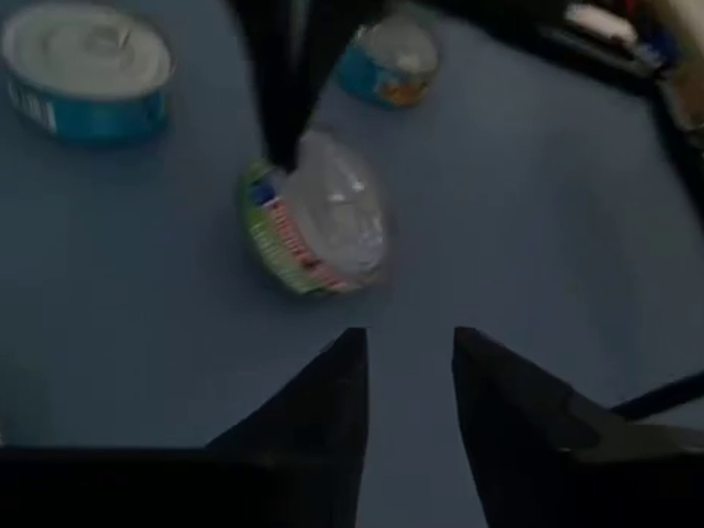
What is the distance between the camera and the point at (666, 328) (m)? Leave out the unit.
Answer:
0.354
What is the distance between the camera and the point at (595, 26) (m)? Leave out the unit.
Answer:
0.588
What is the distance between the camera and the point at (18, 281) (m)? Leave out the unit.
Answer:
0.217
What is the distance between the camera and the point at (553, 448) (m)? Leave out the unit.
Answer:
0.060
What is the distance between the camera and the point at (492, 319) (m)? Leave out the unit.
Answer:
0.300
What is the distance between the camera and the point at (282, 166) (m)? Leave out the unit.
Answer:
0.209
